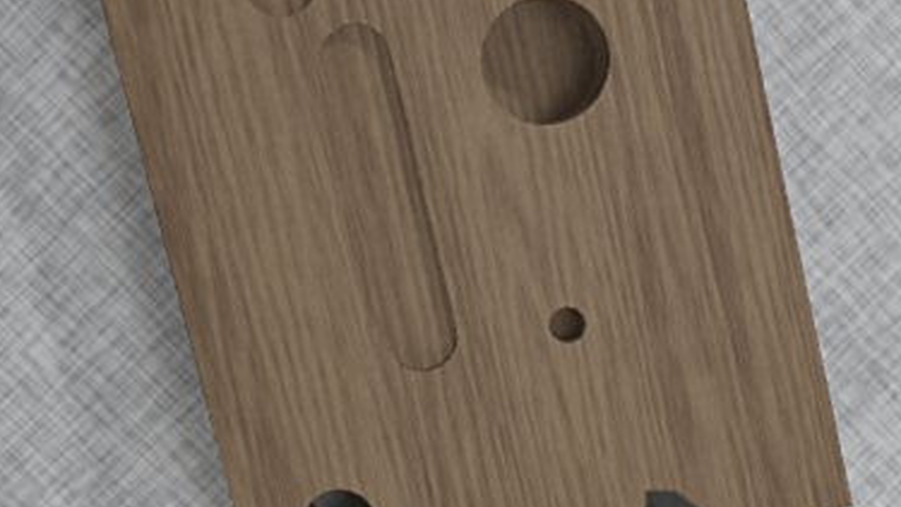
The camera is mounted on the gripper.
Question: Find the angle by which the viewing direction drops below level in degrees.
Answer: 82°

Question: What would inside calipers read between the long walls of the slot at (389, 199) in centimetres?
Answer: 1.9 cm

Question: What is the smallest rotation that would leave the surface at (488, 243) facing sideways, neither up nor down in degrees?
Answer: 90°

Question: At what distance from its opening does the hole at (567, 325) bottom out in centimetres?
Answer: 1.0 cm

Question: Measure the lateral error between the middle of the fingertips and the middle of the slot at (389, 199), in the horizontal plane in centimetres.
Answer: 3.2 cm

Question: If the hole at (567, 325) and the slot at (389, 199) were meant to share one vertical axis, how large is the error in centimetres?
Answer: 6.0 cm

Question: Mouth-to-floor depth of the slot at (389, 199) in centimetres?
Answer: 0.4 cm

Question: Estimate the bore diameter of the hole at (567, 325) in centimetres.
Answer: 1.0 cm

